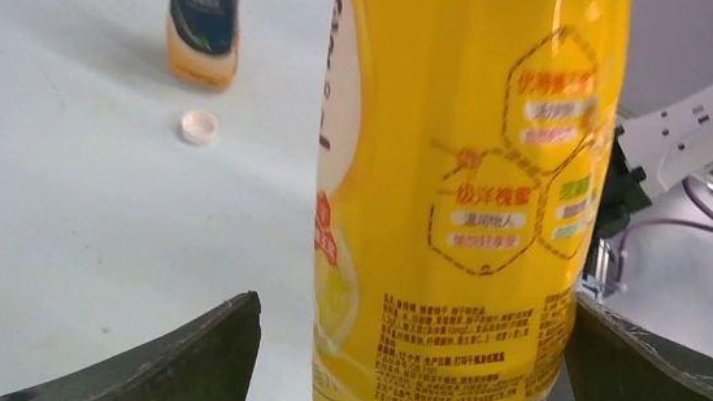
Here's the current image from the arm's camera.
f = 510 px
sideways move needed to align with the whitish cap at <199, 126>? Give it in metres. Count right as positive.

-0.199

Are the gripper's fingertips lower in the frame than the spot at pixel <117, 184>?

yes

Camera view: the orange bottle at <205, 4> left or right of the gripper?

left

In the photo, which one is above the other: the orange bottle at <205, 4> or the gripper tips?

the orange bottle at <205, 4>

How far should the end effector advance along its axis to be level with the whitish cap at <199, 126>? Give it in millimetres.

304

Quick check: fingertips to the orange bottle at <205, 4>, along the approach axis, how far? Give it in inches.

13.1

